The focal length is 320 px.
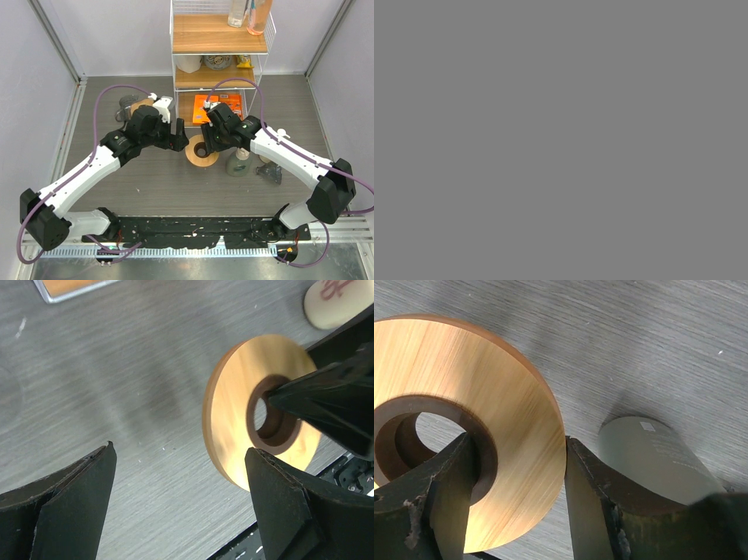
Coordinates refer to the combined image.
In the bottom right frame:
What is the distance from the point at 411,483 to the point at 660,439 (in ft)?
0.645

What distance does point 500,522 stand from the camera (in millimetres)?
149

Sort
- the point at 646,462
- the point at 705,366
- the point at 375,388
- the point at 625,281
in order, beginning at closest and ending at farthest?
the point at 375,388
the point at 646,462
the point at 625,281
the point at 705,366

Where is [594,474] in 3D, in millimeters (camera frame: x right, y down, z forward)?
(10, 16, 98)

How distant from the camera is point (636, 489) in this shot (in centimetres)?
8.9

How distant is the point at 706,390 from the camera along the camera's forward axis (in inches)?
11.37

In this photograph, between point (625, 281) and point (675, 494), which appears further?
point (625, 281)

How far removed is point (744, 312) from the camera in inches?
10.55

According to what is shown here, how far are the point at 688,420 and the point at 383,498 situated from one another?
10.86 inches

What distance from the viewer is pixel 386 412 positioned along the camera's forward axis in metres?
0.120

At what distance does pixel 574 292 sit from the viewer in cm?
26.6

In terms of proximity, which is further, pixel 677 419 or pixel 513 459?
pixel 677 419

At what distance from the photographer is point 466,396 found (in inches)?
4.71

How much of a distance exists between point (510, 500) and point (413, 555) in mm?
81

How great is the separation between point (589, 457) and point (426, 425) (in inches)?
9.53

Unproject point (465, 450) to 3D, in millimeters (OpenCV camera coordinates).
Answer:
(-37, 12, 118)

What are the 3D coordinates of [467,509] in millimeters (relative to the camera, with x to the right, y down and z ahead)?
(-36, 34, 120)

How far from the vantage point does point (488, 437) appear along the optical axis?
12.7cm

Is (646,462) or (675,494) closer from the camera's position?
(675,494)

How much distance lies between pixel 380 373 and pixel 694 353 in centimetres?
24.9

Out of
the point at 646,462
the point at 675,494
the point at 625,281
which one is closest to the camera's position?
the point at 675,494

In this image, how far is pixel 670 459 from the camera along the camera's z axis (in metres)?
0.211

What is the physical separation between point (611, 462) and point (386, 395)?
0.168 metres
